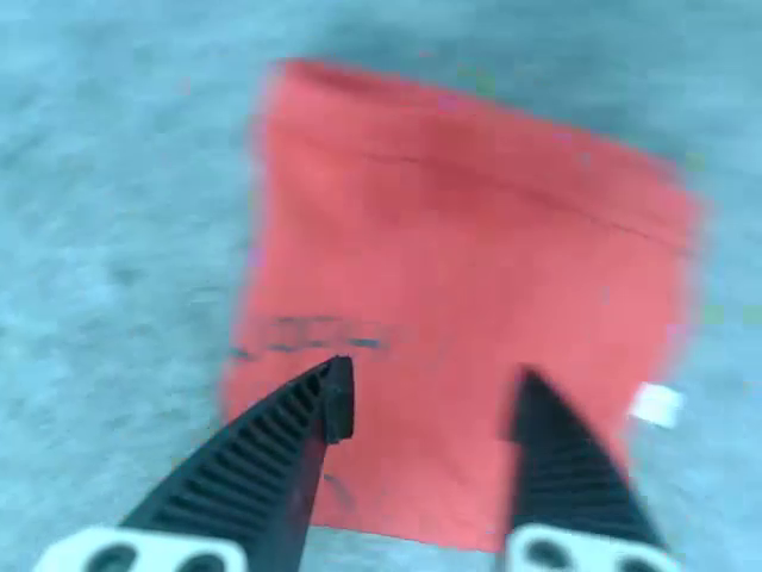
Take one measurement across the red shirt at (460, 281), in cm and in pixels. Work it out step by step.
True span: about 16.3 cm
Edge pixels: (419, 539), (489, 104)
Span in pixels = sqrt((489 - 419)^2 + (539 - 104)^2) = 441 px
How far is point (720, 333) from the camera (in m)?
0.22
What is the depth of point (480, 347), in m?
0.19
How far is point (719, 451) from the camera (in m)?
0.23
